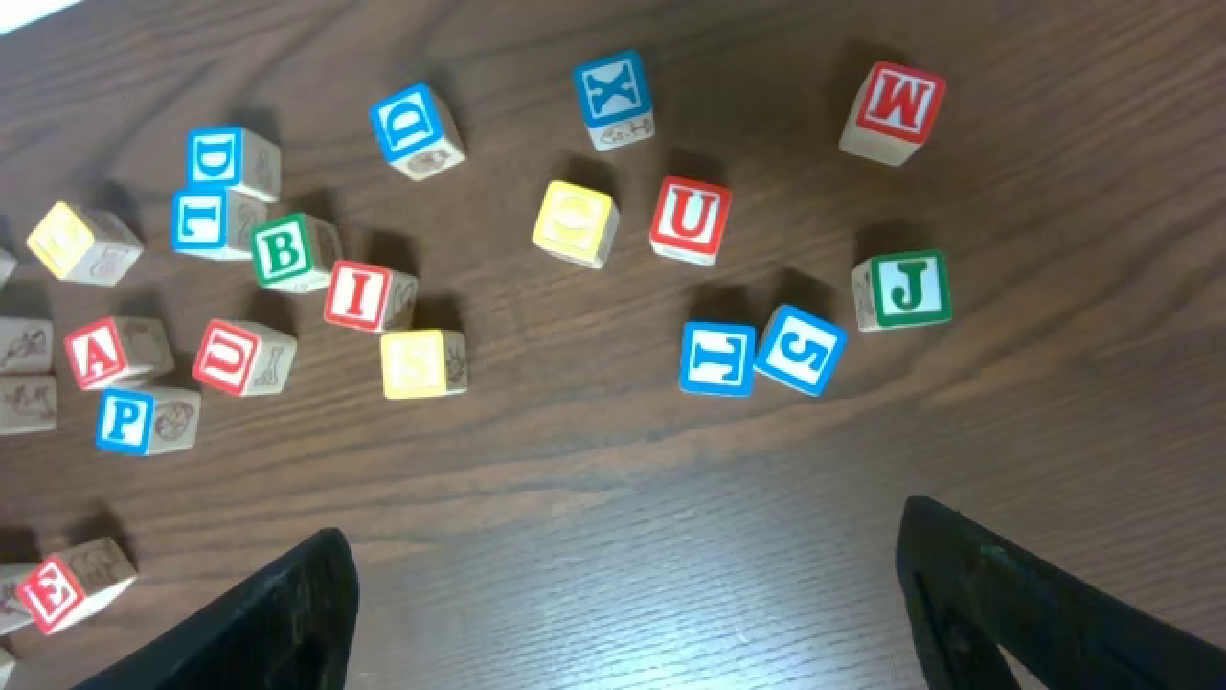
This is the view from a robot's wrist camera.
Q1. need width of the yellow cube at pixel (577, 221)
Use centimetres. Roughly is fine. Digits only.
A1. 3

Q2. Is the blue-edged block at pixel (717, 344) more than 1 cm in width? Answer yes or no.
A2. Yes

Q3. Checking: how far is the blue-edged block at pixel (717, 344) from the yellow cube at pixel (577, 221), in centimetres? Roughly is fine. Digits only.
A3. 8

